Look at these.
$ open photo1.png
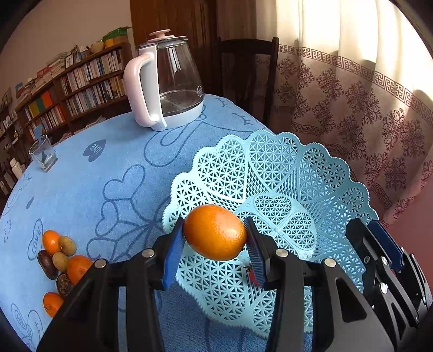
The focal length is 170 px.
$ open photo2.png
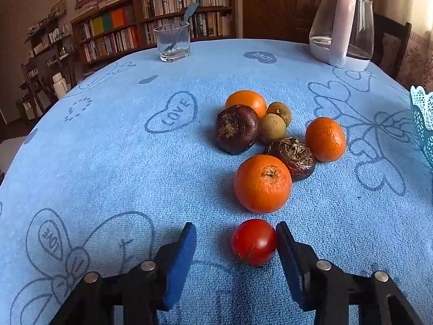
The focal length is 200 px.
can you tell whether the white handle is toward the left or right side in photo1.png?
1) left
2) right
1)
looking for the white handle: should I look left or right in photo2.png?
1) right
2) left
1)
